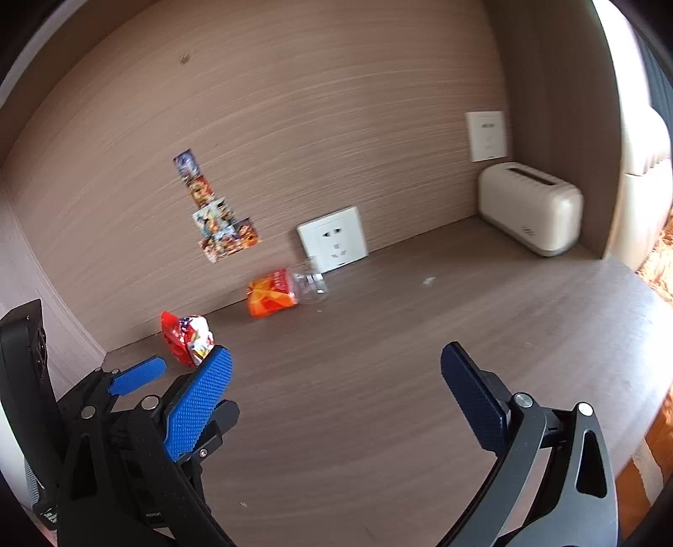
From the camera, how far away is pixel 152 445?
0.045 m

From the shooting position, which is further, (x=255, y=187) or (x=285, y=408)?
(x=255, y=187)

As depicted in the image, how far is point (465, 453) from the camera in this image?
0.493 feet

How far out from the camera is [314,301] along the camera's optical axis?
13.66 inches

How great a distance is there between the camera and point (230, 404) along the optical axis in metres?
0.129

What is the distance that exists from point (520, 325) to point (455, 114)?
12.18 inches

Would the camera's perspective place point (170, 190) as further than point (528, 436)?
Yes

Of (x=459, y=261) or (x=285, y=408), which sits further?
(x=459, y=261)

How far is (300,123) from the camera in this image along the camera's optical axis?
27.9 cm

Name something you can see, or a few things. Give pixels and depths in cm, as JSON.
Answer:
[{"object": "back wall", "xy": [294, 126], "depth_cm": 27.9}, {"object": "white wall plate", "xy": [485, 135], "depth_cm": 32.6}, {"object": "cream toaster", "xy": [529, 208], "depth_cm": 27.4}, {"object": "white socket", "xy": [332, 240], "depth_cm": 36.8}, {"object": "small white scrap", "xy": [428, 280], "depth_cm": 32.1}]

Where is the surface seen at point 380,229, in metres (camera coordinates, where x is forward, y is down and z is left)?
(0.388, -0.071, -0.067)

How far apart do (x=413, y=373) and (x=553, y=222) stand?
267 millimetres

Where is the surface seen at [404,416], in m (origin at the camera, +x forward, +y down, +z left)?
(0.196, 0.122, -0.059)

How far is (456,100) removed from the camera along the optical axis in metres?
0.292

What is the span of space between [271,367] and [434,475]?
0.208 m

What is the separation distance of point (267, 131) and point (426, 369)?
321 mm

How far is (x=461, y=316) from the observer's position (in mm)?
261

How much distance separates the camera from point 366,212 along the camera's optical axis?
367mm
